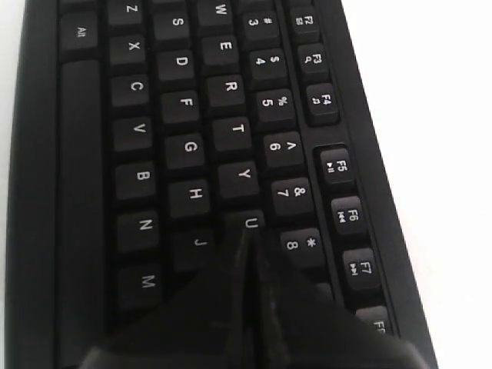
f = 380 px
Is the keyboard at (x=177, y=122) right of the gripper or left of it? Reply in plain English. To grasp the keyboard at (x=177, y=122), the jaws have to slide left.
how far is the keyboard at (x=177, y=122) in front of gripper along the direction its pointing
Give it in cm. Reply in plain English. The along-axis distance from the fingertips to the keyboard at (x=177, y=122) works out to 4.6 centimetres.
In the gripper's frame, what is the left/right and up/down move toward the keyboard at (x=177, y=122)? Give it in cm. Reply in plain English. To line the gripper up with the keyboard at (x=177, y=122) in its own frame, it should move 2.8 centimetres left and 3.8 centimetres up.
